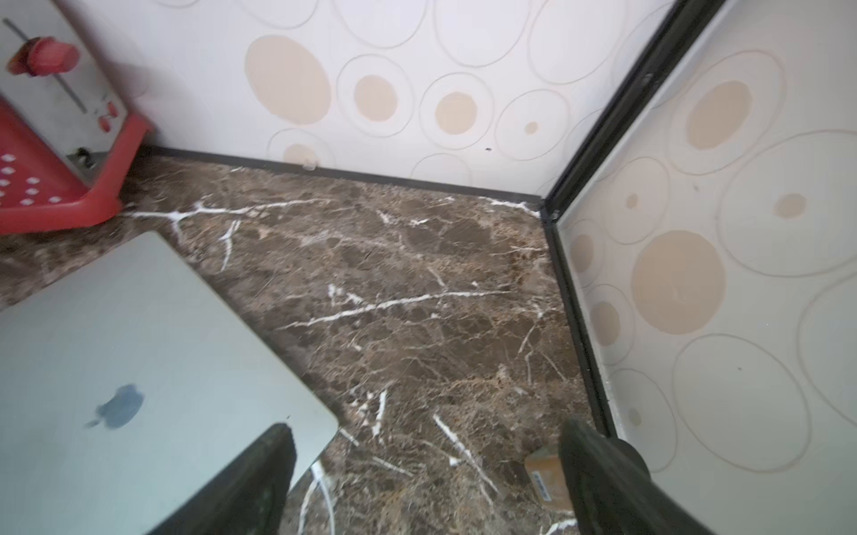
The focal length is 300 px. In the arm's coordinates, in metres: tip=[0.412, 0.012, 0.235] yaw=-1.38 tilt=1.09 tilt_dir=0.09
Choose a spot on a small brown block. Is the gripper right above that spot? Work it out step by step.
Small brown block: at (545, 472)
Where the gripper would land: (384, 472)
Error right in the image ≈ 0.135 m
Error up in the image ≈ -0.001 m
Image right, in the arm's axes = (cos(yaw), sin(yaw)) = (cos(-1.38), sin(-1.38)) = (0.190, -0.982)
Image up, in the arm's axes = (-sin(yaw), cos(yaw)) = (0.982, 0.190)
Move = error right * image right + error up * image up = 0.135 * (0.190, -0.982) + (-0.001) * (0.982, 0.190) = (0.025, -0.133) m
Goal = tip + move = (0.412, 0.012) + (0.025, -0.133) = (0.437, -0.121) m
Length of the move = sqrt(0.025^2 + (-0.133)^2) = 0.135 m
Lined up (within 0.02 m)? 0.135 >= 0.02, so no
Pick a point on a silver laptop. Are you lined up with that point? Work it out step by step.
Silver laptop: at (115, 370)
Where the gripper would land: (384, 472)
Error right in the image ≈ -0.246 m
Error up in the image ≈ 0.067 m
Image right, in the arm's axes = (cos(yaw), sin(yaw)) = (cos(-1.38), sin(-1.38)) = (0.190, -0.982)
Image up, in the arm's axes = (-sin(yaw), cos(yaw)) = (0.982, 0.190)
Move = error right * image right + error up * image up = -0.246 * (0.190, -0.982) + 0.067 * (0.982, 0.190) = (0.019, 0.254) m
Goal = tip + move = (0.412, 0.012) + (0.019, 0.254) = (0.431, 0.266) m
Length of the move = sqrt(0.019^2 + 0.254^2) = 0.255 m
Lined up (within 0.02 m)? 0.255 >= 0.02, so no
